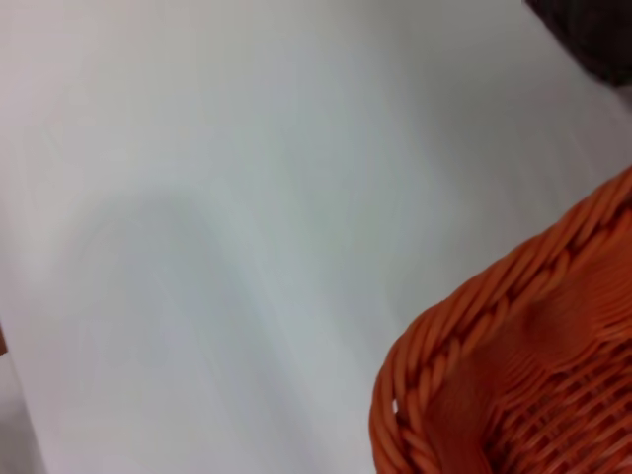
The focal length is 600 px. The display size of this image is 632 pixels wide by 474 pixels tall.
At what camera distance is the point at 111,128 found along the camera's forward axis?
0.312 metres

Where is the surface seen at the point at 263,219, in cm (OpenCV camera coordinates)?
(-2.9, -0.9, 29.1)

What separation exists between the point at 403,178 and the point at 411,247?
3.5 centimetres

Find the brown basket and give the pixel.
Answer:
(592,35)

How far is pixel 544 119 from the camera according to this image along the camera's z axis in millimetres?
285

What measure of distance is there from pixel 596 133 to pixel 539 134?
0.082 ft

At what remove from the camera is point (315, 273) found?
281 millimetres

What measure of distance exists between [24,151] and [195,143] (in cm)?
9.1

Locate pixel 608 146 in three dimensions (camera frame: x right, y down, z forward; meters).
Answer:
(0.130, -0.042, 0.275)

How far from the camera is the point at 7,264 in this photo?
301 mm

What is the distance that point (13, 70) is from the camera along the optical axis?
0.328 meters

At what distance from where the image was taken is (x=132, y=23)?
0.325 m

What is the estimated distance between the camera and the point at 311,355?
271 millimetres

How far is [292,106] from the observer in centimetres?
30.6

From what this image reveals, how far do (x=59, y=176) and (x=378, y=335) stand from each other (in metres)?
0.181
